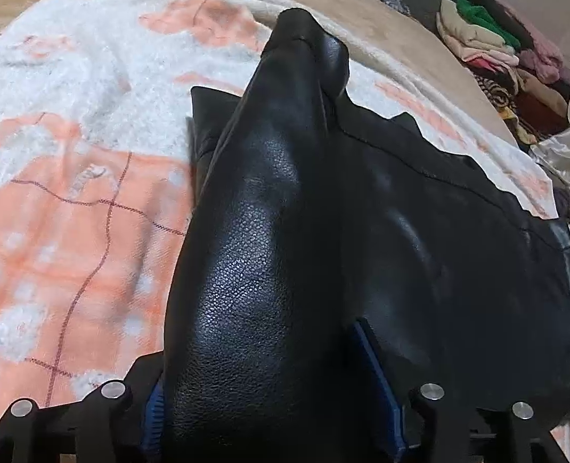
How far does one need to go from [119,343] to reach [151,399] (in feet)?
0.160

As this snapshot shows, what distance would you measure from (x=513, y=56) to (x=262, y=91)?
174.3cm

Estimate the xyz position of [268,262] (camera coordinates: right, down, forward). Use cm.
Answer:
(-0.5, 0.9, 9.3)

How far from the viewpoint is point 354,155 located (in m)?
0.190

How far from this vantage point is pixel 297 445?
0.076 m

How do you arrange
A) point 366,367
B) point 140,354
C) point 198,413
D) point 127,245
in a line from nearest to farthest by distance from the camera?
point 198,413
point 366,367
point 140,354
point 127,245

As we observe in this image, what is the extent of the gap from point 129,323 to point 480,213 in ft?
0.838

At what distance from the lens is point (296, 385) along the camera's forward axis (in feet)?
0.273

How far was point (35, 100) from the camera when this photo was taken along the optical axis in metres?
0.151

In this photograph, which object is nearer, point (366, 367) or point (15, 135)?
point (366, 367)

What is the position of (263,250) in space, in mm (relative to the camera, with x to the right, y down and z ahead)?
(-6, 5, 94)

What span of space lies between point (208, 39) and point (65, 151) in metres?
0.199

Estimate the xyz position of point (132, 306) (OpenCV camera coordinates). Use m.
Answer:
(-0.060, 0.029, 0.118)

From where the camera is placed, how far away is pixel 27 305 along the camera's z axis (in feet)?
0.322

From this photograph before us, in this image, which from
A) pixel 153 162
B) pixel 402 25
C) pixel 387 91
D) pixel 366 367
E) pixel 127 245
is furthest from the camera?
pixel 402 25

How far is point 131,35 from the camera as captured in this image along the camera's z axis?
23.0 centimetres

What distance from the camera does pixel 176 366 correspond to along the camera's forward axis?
0.245ft

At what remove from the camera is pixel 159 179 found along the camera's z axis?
158 mm

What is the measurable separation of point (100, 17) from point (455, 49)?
1641mm

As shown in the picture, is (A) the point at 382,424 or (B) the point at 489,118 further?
(B) the point at 489,118

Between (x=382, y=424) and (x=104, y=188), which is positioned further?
(x=104, y=188)

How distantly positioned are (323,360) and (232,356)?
0.094 feet

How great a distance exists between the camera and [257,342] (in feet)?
0.274
